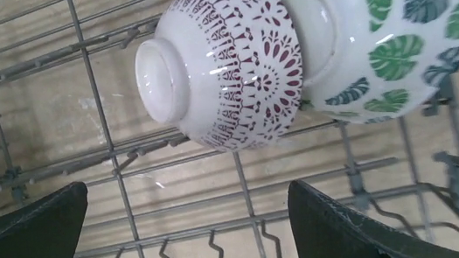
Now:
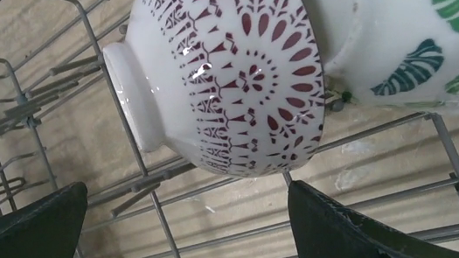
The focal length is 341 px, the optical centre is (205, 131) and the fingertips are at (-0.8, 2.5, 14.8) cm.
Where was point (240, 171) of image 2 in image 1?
[233, 144]
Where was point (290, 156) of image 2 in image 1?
[269, 136]
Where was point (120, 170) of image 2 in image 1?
[75, 144]
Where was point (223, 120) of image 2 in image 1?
[239, 106]
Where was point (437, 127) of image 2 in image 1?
[342, 132]
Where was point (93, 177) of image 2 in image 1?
[43, 149]
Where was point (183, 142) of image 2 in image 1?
[199, 118]
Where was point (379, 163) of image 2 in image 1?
[297, 156]
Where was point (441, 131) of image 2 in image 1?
[344, 136]
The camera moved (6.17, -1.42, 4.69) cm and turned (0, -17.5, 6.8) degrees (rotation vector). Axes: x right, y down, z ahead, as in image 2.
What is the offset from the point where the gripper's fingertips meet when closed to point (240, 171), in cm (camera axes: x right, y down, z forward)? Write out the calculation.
Same point in image 1: (233, 144)
Lens distortion: small
With the camera's turn undone = (233, 144) rotated by (0, 17.5, -6.8) degrees = (345, 135)
Parallax in x = 345 − 240 = 105 px
Pixels from centre = 345 − 205 = 140 px
Depth = (focal length × move right − pixels from centre × move ahead) / parallax = (341 × 6.17 − 140 × 4.69) / 105 = (2103.97 − 656.6) / 105 = 1447.37 / 105 = 13.8 cm
Right of the camera = (x − centre x) × depth / focal length = (240 − 205) × 13.8 / 341 = 1.4 cm
Down from the camera = (y − centre y) × depth / focal length = (171 − 131) × 13.8 / 341 = 1.6 cm
Offset = (right, down, depth) − fingertips = (1.4, 1.6, 13.8) − (-0.8, 2.5, 14.8) = (2.2, -0.9, -1.0) cm
Between the fingers? maybe
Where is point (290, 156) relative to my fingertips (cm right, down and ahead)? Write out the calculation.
Same point in image 1: (269, 136)
Lens distortion: small
With the camera's turn undone = (269, 136) rotated by (0, 17.5, -6.8) degrees = (387, 121)
Parallax in x = 387 − 290 = 97 px
Pixels from centre = 387 − 205 = 182 px
Depth = (focal length × move right − pixels from centre × move ahead) / parallax = (341 × 6.17 − 182 × 4.69) / 97 = (2103.97 − 853.58) / 97 = 1250.39 / 97 = 12.9 cm
Right of the camera = (x − centre x) × depth / focal length = (290 − 205) × 12.9 / 341 = 3.2 cm
Down from the camera = (y − centre y) × depth / focal length = (156 − 131) × 12.9 / 341 = 0.9 cm
Offset = (right, down, depth) − fingertips = (3.2, 0.9, 12.9) − (-0.8, 2.5, 14.8) = (4.0, -1.6, -1.9) cm
Between the fingers? no
